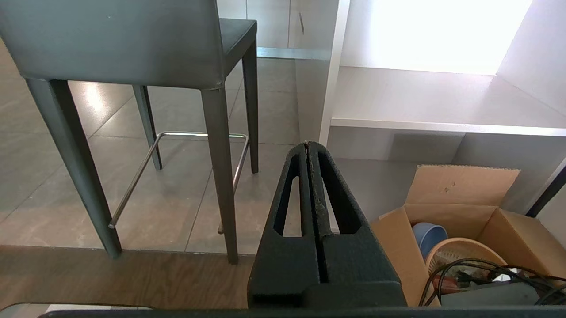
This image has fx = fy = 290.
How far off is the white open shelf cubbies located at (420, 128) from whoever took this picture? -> Looks like 60.9 cm.
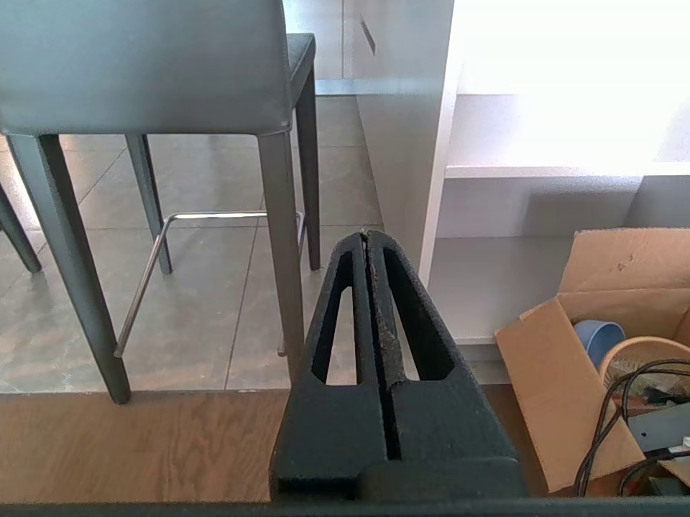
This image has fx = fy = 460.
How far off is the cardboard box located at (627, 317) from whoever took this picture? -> Looks like 86.0 cm.
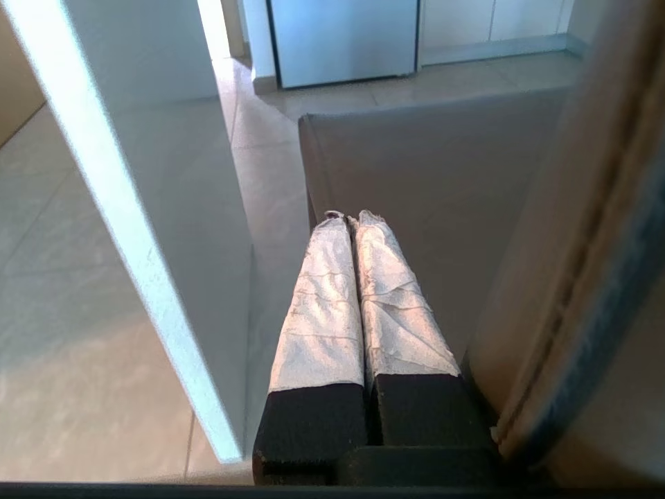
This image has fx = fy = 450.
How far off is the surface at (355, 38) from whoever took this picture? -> Looks like 204.6 cm.
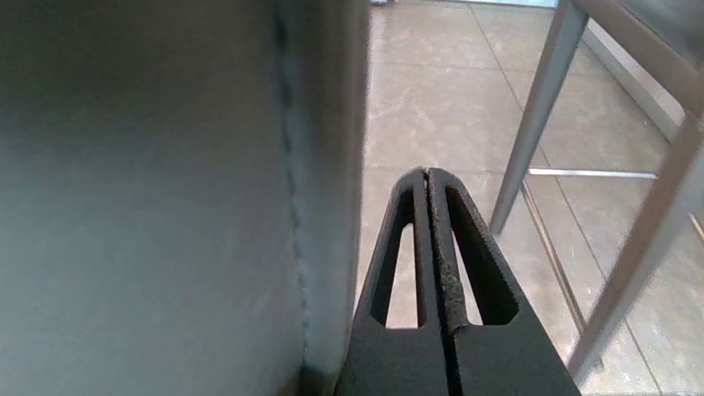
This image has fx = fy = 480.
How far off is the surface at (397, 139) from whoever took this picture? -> Looks like 136.5 cm.
